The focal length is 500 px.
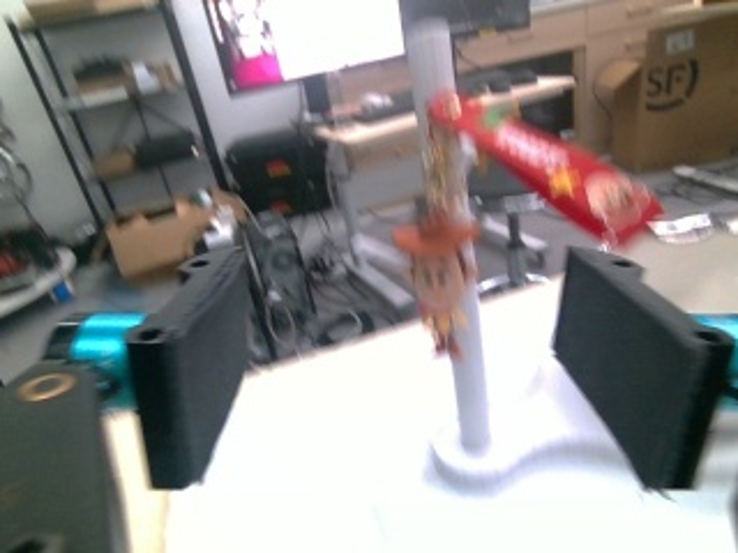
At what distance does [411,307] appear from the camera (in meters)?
1.673

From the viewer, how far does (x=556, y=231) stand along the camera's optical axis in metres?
2.038

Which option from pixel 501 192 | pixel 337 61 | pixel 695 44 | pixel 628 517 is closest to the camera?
pixel 628 517

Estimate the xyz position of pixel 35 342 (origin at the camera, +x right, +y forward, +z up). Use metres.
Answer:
(-1.411, 2.070, -0.278)

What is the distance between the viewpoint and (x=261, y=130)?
297.4 cm

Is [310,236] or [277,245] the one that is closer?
[277,245]

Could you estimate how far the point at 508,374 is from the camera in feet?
1.259

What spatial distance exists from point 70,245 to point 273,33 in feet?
6.215

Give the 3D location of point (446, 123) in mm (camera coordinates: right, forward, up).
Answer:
(35, 229, 70)

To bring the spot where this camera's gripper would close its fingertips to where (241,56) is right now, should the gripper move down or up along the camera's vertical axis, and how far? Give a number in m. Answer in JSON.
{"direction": "up", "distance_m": 0.683}

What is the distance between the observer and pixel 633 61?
7.839ft

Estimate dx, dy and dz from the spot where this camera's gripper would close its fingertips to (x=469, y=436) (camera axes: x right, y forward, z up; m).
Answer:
(0.055, 0.203, -0.095)

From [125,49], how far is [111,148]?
55.0cm

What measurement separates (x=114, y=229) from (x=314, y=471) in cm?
227.2

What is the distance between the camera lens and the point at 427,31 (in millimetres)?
220

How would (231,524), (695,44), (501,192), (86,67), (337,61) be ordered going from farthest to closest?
(86,67) → (695,44) → (337,61) → (501,192) → (231,524)

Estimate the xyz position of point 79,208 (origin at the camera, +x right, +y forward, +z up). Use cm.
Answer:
(-170.4, 288.4, 40.1)

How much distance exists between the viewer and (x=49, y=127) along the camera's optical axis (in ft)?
8.883

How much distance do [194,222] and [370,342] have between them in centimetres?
200.2

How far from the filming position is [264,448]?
37.4 cm

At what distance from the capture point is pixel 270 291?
1679mm

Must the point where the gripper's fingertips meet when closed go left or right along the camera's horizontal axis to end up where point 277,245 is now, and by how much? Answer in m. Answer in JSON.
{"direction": "left", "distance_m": 0.312}

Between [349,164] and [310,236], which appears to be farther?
[310,236]

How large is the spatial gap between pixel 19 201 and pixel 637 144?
10.545 feet

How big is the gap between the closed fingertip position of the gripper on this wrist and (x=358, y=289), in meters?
1.804

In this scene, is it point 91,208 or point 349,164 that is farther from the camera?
point 91,208

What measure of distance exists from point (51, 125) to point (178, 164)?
0.658 m
